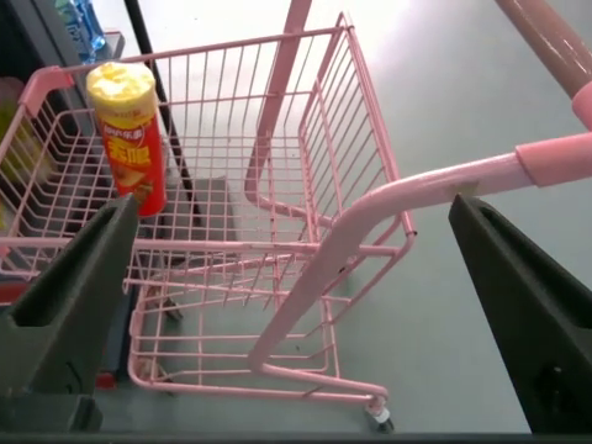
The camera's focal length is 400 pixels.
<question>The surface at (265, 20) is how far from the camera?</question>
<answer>~213 cm.</answer>
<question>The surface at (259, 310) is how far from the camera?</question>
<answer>~108 cm.</answer>
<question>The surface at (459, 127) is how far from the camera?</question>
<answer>~164 cm.</answer>
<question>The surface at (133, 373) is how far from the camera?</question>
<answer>~87 cm.</answer>
